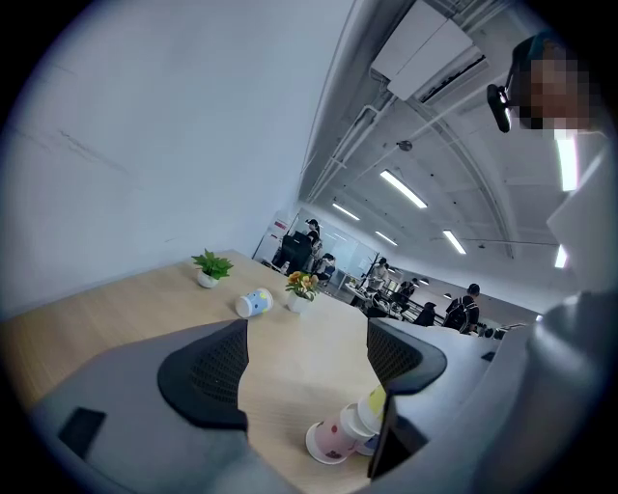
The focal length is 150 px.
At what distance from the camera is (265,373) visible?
0.21m

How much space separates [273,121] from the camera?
57.9 cm

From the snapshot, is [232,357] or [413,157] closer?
[232,357]

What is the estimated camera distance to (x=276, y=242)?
2.33m

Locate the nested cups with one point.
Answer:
(332,439)

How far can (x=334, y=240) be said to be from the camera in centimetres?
549.6

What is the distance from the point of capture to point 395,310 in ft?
5.81

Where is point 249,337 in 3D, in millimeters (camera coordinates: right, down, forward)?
(-136, 203, 286)

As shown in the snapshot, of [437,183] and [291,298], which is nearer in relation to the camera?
[291,298]

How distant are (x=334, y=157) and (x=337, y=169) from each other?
0.39m

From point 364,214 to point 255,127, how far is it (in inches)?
229.86

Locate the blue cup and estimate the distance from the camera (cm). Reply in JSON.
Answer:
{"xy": [254, 304], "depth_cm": 34.1}

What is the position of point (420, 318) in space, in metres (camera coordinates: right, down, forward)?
(2.357, 1.508, 2.456)

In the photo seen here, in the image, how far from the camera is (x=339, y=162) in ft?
8.67

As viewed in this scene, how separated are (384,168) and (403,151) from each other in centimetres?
80.0

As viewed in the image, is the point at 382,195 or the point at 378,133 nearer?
the point at 378,133

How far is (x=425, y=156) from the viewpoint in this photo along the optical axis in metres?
2.23

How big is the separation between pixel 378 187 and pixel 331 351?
4.95 meters

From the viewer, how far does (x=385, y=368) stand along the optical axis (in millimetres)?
60
